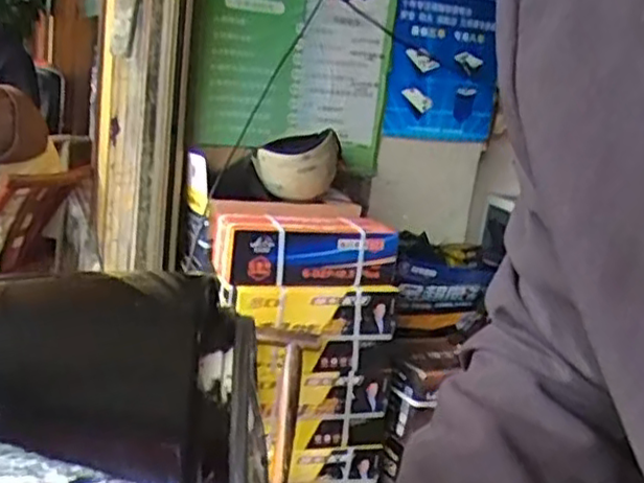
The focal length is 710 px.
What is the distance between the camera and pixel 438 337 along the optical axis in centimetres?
213.7

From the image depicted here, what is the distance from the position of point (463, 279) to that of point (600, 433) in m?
1.910

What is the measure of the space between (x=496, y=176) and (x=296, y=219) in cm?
105.0

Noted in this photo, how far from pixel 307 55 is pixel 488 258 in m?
0.854

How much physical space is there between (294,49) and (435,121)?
0.546 metres

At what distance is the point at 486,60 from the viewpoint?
7.896 ft

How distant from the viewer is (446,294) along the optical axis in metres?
2.169

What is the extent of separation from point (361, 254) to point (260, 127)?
536 mm

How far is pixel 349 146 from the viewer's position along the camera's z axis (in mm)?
2159

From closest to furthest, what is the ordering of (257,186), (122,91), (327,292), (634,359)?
(634,359), (327,292), (257,186), (122,91)

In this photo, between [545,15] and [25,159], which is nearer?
[545,15]

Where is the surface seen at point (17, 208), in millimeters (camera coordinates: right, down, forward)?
(-954, -103, 2196)

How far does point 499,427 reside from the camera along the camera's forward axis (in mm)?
321

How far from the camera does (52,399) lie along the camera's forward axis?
22.3 centimetres

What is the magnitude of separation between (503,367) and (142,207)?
5.781 feet

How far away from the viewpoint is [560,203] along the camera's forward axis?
23.7cm

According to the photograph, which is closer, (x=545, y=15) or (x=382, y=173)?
(x=545, y=15)

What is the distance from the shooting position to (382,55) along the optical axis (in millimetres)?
2263

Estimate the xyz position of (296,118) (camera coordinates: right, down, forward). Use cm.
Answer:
(-7.7, -37.0, 213.8)

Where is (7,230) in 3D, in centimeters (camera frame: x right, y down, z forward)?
(-101.4, -3.5, 226.5)

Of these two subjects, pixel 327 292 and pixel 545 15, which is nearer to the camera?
pixel 545 15

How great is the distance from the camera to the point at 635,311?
224 mm

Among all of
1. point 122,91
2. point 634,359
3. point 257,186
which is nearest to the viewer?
point 634,359
